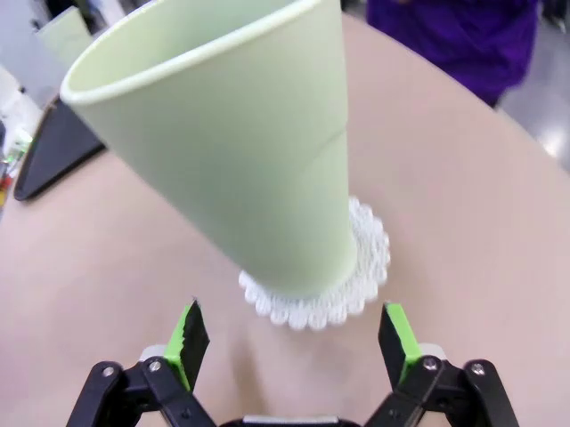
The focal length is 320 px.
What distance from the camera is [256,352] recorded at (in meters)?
0.176

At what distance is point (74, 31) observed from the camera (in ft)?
1.278

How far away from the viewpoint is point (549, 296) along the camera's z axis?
5.69 inches

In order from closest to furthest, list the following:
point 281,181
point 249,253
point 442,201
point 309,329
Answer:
point 281,181, point 249,253, point 309,329, point 442,201

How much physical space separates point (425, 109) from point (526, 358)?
206 mm

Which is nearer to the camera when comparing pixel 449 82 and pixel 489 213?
pixel 489 213

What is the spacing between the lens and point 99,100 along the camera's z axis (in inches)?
2.28

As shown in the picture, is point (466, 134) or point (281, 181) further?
point (466, 134)

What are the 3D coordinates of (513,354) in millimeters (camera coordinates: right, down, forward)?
(122, 72, 136)

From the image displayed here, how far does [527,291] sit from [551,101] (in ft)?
6.683

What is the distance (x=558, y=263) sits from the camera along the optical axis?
152 mm

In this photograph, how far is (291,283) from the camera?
6.16 inches

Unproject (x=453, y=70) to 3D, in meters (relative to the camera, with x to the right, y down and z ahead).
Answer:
(0.281, -0.260, 0.462)

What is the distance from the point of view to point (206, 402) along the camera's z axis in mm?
165

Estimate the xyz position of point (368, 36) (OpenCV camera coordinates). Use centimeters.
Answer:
(9.5, -22.6, 33.9)

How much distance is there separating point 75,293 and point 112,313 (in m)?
0.056

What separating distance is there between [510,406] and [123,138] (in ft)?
0.409

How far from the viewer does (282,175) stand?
0.087 metres

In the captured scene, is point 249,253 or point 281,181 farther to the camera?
point 249,253

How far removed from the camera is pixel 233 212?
0.315 ft

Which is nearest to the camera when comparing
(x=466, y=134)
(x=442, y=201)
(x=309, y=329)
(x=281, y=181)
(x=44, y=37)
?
(x=281, y=181)

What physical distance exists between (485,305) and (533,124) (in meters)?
1.772

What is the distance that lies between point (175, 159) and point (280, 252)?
62 mm
